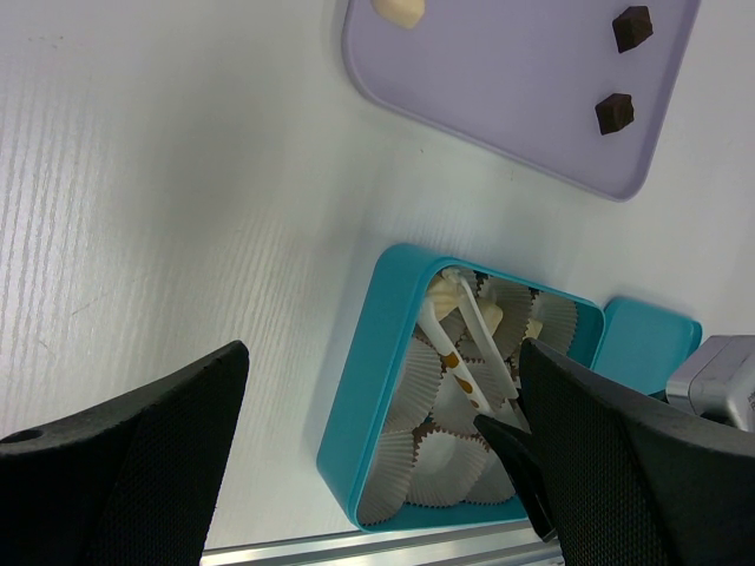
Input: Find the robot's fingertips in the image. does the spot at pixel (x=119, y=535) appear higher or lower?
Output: Lower
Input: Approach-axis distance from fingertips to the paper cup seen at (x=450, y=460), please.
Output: 41 mm
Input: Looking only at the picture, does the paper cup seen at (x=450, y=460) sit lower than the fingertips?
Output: Yes
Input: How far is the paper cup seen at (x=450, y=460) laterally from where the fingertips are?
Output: Right: 52 mm
